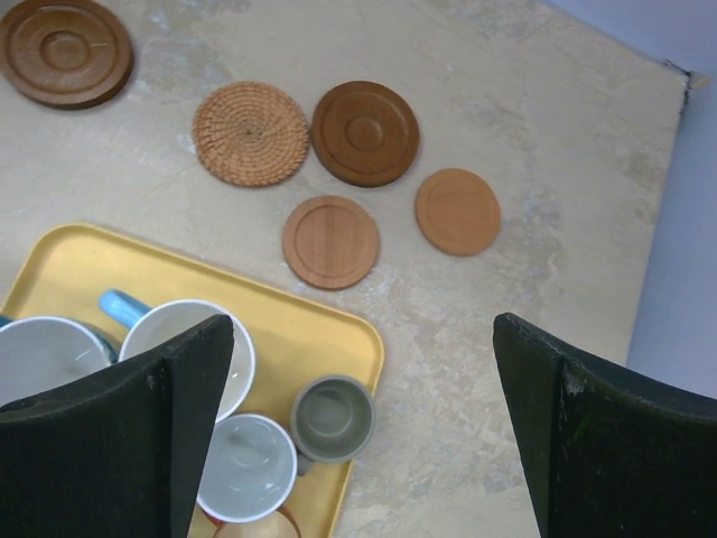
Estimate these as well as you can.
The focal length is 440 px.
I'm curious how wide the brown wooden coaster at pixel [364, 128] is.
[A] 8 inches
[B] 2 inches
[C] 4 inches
C
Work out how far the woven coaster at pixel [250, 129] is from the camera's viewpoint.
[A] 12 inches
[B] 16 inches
B
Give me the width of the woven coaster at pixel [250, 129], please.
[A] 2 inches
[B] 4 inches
B
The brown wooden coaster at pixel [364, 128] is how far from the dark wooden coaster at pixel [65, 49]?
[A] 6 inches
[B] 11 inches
B
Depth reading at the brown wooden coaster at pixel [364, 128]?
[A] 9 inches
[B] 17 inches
B
